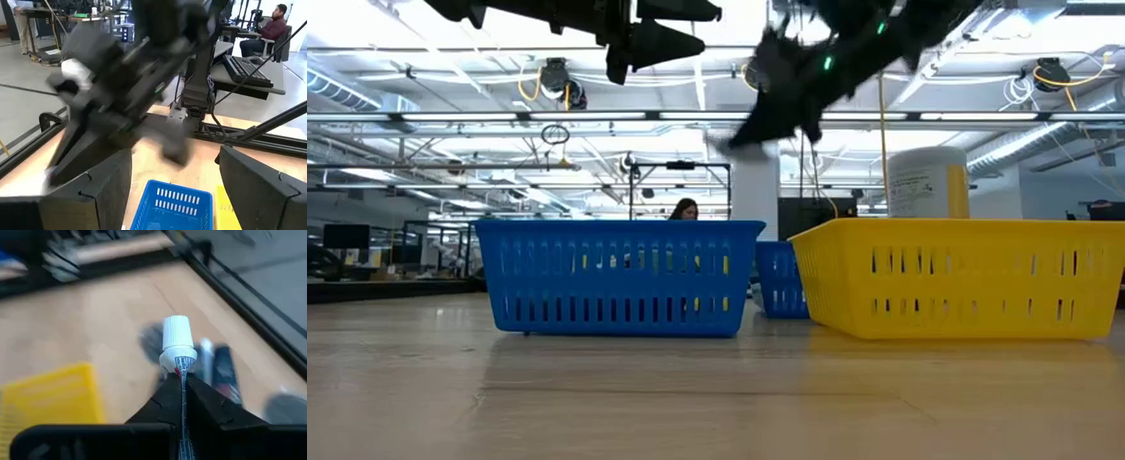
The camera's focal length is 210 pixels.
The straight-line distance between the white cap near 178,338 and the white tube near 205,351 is 23.2 centimeters.
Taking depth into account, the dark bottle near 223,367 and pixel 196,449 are 24.7 centimeters apart.
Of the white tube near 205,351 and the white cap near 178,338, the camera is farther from the white tube.
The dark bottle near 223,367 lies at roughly 31.0 centimeters from the camera.
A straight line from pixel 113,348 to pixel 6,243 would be 29.3 centimeters long.
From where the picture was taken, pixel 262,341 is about 37.0 centimeters away.
